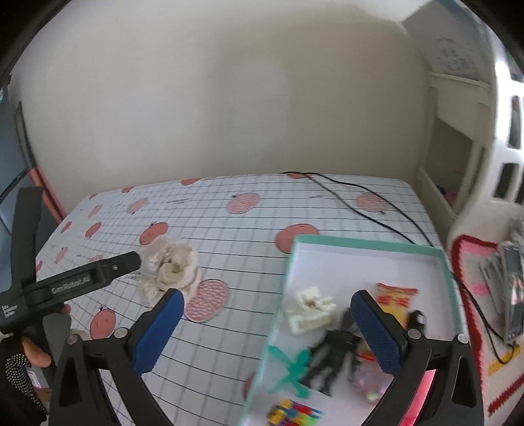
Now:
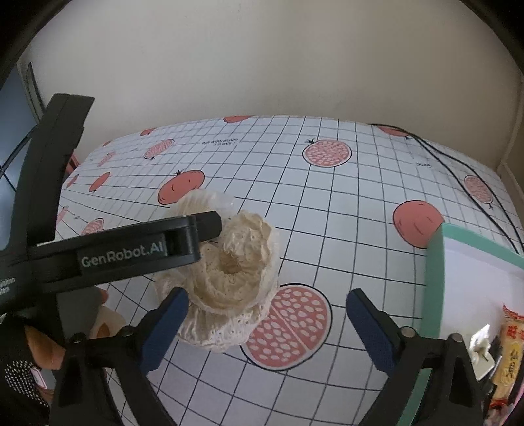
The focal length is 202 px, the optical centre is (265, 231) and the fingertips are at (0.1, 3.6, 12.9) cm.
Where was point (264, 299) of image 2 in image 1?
[189, 285]
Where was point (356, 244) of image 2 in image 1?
[247, 256]
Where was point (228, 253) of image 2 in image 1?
[175, 263]
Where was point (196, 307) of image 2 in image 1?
[160, 292]
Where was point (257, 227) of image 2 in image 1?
[186, 249]
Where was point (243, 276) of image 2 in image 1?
[180, 273]
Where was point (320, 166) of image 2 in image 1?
[235, 213]
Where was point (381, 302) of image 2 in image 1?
[257, 286]
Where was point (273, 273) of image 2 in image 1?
[192, 270]
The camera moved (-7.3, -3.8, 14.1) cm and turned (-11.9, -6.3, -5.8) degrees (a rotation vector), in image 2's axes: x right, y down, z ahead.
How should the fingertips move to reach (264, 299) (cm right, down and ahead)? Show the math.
Match in image 1: (189, 285)
Lens distortion: small
Without the rotation = (189, 285) rotated by (11.9, 6.3, 5.8) degrees = (213, 234)
Disparity in y = 234 - 299 = -65 px
Pixels from centre = 234 - 231 = 3 px
Depth = (focal length × move down - pixels from centre × move ahead) / disparity = (202 × (-3.8) - 3 × 14.1) / (-65) = (-767.6 - 42.3) / (-65) = -809.9 / (-65) = 12.5 cm
Right of the camera ≈ -0.1 cm
Down from the camera ≈ 4.4 cm
From the fingertips = (right, down, depth) - fingertips = (-0.1, 4.4, 12.5) - (0.1, 3.6, 12.9) = (-0.2, 0.8, -0.4) cm
Between the fingers? yes
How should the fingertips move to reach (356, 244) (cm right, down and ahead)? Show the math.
Match in image 1: (247, 256)
Lens distortion: too large to triangulate
Depth ≈ 16.1 cm
Right of the camera ≈ 7.8 cm
Down from the camera ≈ 1.1 cm
From the fingertips = (right, down, depth) - fingertips = (7.8, 1.1, 16.1) - (0.1, 3.6, 12.9) = (7.7, -2.5, 3.2) cm
Between the fingers? no
